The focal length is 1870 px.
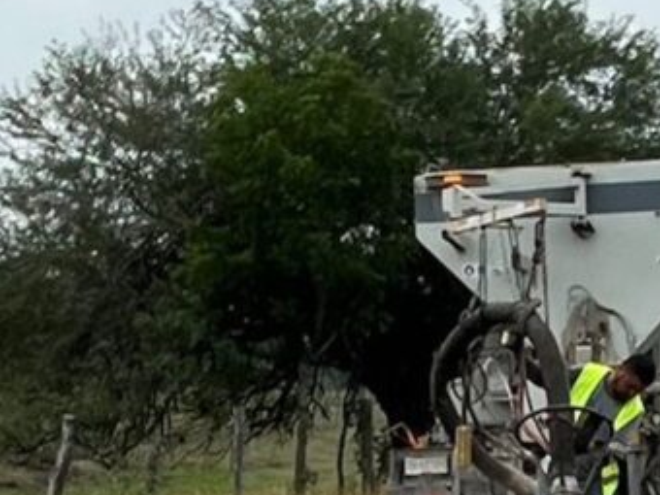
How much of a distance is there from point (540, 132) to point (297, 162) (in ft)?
12.5

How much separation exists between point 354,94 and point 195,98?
3399 millimetres

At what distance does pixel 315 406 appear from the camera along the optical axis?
20.2 meters

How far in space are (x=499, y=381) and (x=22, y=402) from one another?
844 cm

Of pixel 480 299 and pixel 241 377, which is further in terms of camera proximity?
pixel 241 377

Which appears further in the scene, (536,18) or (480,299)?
(536,18)

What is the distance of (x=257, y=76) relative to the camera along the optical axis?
1821cm

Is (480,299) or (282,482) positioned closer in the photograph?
(480,299)

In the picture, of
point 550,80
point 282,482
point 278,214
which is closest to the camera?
point 278,214

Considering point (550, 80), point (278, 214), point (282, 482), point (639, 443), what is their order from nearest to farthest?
1. point (639, 443)
2. point (278, 214)
3. point (550, 80)
4. point (282, 482)

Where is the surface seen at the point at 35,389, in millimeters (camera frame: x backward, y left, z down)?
(-20344, 3123, 1514)

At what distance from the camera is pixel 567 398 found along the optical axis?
471 inches

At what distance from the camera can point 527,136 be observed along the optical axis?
20235mm

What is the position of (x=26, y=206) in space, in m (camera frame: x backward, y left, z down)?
(-20.88, 3.30, -0.44)

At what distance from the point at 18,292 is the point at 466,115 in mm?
5233

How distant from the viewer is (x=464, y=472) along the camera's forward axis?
1290 cm

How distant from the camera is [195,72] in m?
21.3

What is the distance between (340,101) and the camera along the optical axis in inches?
704

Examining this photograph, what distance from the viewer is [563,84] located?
2149cm

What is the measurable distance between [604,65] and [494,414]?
30.9ft

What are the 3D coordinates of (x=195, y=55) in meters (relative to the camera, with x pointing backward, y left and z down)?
(-21.56, 1.52, -2.18)

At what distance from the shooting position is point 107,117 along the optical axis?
20.8m

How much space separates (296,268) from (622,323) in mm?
5262
